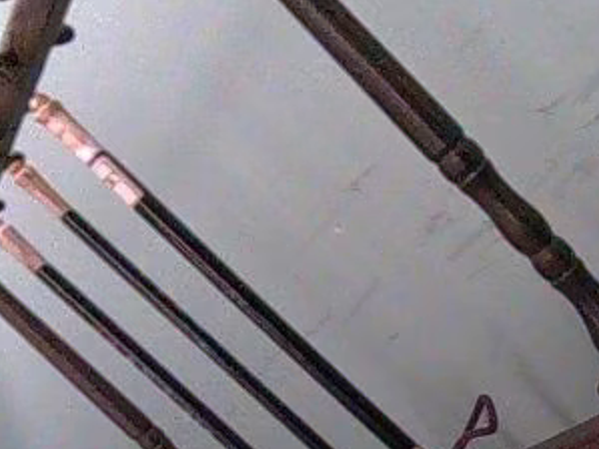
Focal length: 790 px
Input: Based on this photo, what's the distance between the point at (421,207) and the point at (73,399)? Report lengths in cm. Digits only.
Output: 45.4
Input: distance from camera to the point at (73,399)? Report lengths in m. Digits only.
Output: 0.725
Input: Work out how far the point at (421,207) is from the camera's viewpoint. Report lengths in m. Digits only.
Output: 0.392
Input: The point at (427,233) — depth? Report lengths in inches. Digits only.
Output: 15.7
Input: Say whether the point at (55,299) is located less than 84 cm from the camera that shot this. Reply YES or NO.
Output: YES
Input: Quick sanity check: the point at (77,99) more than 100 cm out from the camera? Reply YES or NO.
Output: NO
